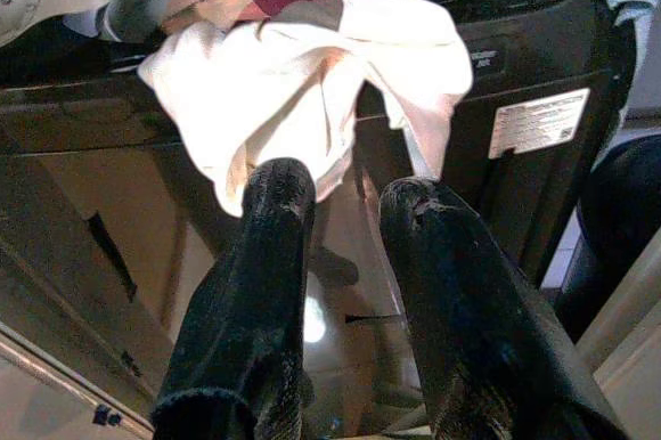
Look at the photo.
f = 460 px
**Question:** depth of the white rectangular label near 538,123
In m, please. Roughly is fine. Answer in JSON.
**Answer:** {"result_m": 0.30}

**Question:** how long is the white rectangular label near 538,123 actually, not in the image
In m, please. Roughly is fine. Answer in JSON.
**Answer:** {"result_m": 0.06}

